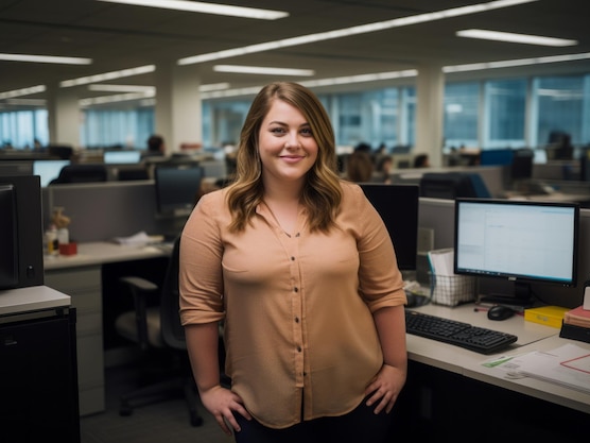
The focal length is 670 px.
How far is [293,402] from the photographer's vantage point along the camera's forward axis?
5.00ft

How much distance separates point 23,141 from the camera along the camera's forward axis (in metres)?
4.06

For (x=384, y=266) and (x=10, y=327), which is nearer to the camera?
(x=384, y=266)

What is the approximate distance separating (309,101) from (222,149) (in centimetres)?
1234

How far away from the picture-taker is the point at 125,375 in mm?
3787

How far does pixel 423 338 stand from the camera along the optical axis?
2029 millimetres

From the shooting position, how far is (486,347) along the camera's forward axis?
1.87m

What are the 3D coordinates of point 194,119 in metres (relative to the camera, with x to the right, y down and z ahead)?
(-1.60, -1.63, 10.68)

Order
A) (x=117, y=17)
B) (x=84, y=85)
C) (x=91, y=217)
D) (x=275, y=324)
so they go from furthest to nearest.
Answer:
1. (x=84, y=85)
2. (x=117, y=17)
3. (x=91, y=217)
4. (x=275, y=324)

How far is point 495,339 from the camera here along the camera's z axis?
193 centimetres

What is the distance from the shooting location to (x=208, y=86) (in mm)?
15138

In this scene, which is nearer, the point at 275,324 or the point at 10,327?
the point at 275,324

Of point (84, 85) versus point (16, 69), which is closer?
point (16, 69)

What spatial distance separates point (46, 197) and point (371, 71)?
9.26 metres

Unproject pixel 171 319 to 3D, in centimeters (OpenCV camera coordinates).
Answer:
(-55, 44, 298)

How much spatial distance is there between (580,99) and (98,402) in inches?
441

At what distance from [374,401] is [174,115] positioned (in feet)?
30.7

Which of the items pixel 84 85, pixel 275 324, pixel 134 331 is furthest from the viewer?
pixel 84 85

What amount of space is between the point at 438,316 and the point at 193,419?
135cm

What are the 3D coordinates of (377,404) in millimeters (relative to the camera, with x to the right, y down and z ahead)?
(201, 446, 1627)

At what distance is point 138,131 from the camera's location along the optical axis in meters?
23.7

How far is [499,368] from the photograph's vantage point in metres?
1.75

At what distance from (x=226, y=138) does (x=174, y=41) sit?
12.9 metres
